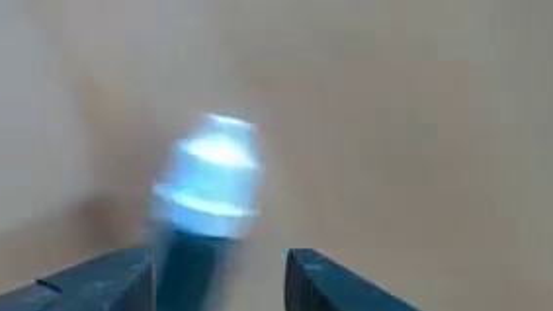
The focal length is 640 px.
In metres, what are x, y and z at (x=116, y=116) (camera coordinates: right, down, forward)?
(-0.040, -0.010, 0.156)

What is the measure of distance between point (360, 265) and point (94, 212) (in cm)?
6.7

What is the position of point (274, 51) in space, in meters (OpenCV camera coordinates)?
(-0.001, -0.025, 0.154)

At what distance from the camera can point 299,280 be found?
96 mm

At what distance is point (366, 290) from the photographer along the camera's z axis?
0.294 ft

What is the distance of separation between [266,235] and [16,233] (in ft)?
0.22

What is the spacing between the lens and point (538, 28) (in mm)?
153

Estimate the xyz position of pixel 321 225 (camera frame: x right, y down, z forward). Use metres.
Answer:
(0.010, 0.017, 0.158)

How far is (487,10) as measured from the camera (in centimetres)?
15.2

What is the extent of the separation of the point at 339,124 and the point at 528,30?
0.151 feet

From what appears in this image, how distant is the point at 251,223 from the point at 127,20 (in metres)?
0.06

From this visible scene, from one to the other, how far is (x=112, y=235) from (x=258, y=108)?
5.0 centimetres

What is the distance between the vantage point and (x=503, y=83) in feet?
0.51

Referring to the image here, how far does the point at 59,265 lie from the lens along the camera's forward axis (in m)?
0.16

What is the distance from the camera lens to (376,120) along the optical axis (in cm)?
15.5

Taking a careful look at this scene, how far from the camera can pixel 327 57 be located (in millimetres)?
154

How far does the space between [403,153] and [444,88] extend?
0.057 feet

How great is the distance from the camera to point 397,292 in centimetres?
16.0
